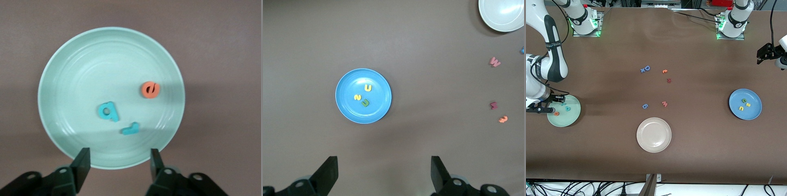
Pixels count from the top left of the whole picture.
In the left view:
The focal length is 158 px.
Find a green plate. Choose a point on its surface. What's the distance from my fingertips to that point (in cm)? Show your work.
Where the fingertips would meet: at (121, 156), depth ≈ 16.4 cm
Green plate: at (73, 73), depth ≈ 21.8 cm
Forward = object depth - fingertip depth = 21.8 - 16.4 = 5.4 cm
Right of the fingertips ≈ -7.0 cm
Down from the fingertips ≈ -9.5 cm
Total distance = √(forward² + right² + down²) = √(5.4² + (-7.0)² + (-9.5)²) = 13.0 cm
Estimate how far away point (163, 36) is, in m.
0.229
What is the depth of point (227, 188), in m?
0.298
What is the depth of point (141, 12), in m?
0.220
